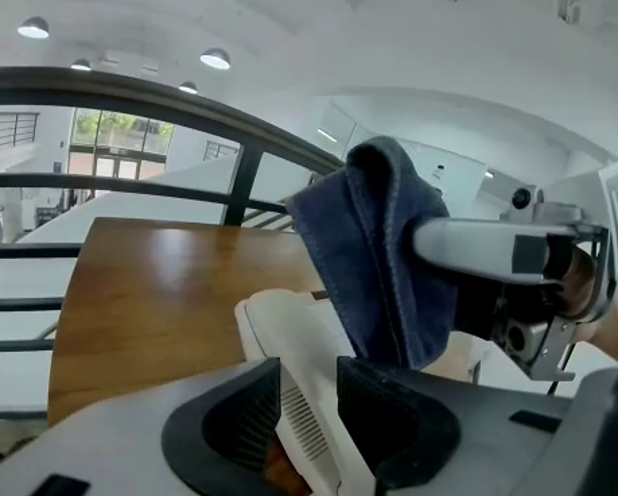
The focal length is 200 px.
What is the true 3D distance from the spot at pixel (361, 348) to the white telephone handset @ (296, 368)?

54 millimeters

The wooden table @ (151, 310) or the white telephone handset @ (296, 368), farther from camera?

the wooden table

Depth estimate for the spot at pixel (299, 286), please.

388 millimeters

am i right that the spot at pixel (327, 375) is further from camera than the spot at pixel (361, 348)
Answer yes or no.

yes

